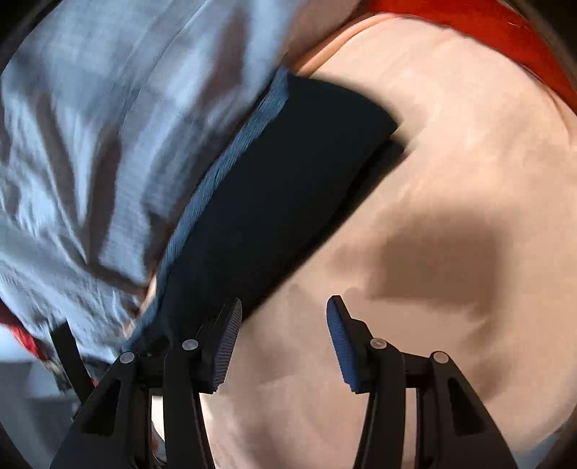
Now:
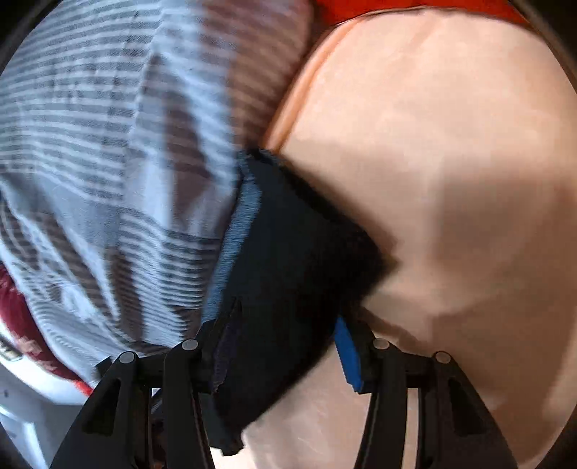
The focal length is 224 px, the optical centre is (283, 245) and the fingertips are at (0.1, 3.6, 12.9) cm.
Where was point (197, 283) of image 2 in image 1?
[187, 178]
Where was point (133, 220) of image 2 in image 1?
[148, 102]
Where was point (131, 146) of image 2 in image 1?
[183, 32]
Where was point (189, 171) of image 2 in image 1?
[226, 69]
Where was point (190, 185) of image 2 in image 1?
[222, 81]
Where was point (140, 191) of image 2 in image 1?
[171, 75]
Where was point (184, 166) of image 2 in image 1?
[225, 63]
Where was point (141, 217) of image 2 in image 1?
[158, 100]
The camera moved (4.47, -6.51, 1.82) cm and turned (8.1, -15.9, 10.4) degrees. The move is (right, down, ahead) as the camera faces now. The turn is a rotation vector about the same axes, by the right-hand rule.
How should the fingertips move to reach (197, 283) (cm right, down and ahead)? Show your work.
Same point in image 1: (187, 178)
Lens distortion: too large to triangulate
Depth by eye: about 21.9 cm
Right of the camera: about -9.0 cm
Down from the camera: about 4.0 cm
From the fingertips = (right, down, depth) - fingertips = (-9.0, 4.0, 21.9) - (0.1, 3.6, 12.9) = (-9.1, 0.4, 9.0) cm
Between the fingers? no
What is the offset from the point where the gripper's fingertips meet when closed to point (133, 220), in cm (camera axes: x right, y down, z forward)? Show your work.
Same point in image 1: (148, 102)
Lens distortion: too large to triangulate
Depth by eye: about 17.2 cm
Right of the camera: about -13.9 cm
Down from the camera: about -2.3 cm
From the fingertips = (right, down, depth) - fingertips = (-13.9, -2.3, 17.2) - (0.1, 3.6, 12.9) = (-14.0, -5.9, 4.3) cm
Between the fingers? no
